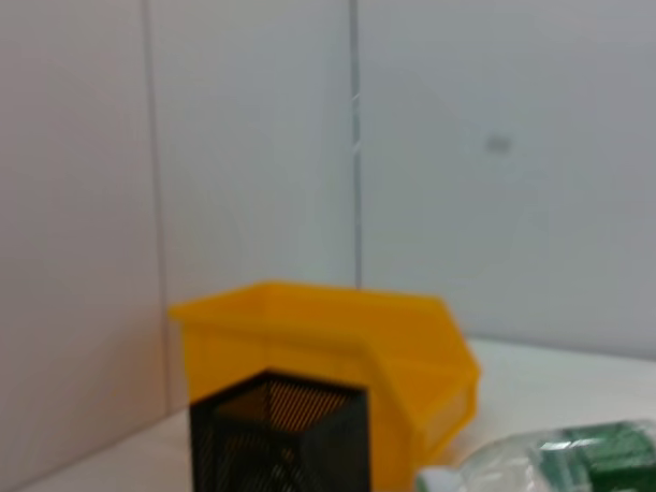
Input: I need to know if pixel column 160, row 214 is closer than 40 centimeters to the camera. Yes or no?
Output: No
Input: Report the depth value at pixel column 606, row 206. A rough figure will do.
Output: 81 centimeters
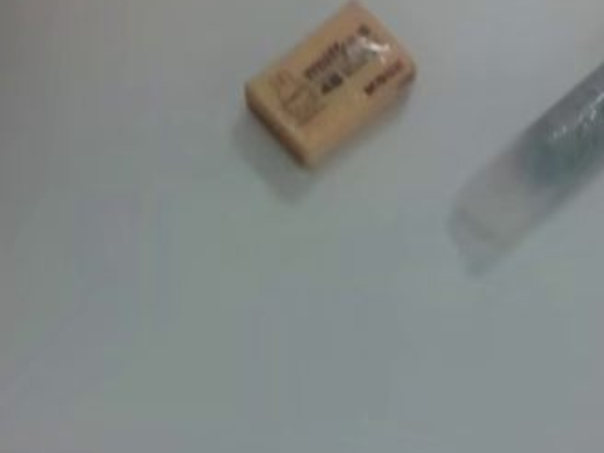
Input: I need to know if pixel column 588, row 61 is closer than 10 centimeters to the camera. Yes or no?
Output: No
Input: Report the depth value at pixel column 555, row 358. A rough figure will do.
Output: 25 centimeters
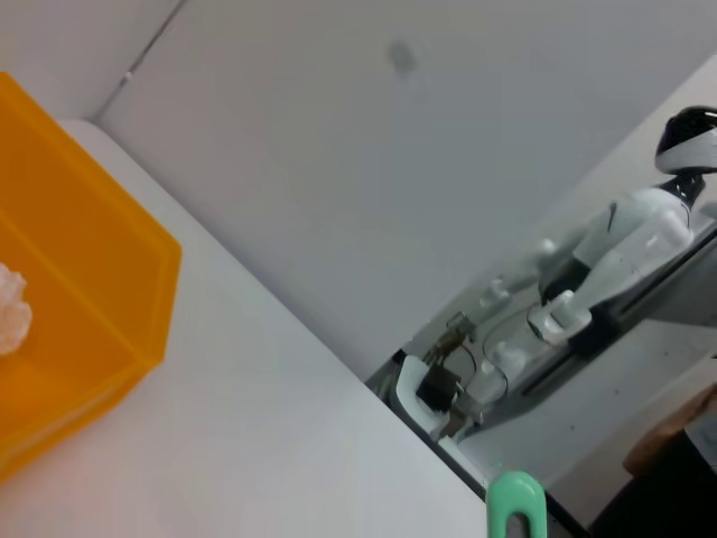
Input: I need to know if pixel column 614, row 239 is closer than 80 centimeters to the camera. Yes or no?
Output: No
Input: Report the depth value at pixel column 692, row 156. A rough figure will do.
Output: 183 centimeters
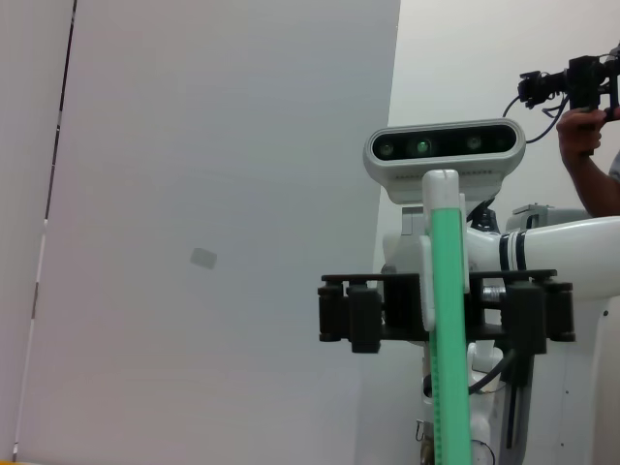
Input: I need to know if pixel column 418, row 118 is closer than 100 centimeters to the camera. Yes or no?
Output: No
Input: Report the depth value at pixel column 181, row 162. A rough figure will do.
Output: 73 centimeters
